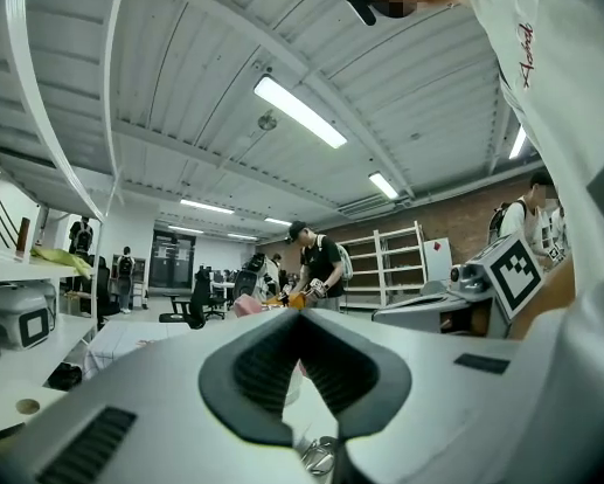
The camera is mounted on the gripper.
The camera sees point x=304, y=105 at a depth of 1.32 m.
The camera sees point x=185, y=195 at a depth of 3.68 m.
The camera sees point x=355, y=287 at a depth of 4.68 m.
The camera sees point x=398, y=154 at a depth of 2.59 m.
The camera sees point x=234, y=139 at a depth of 2.13 m.
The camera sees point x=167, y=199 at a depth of 3.40 m.
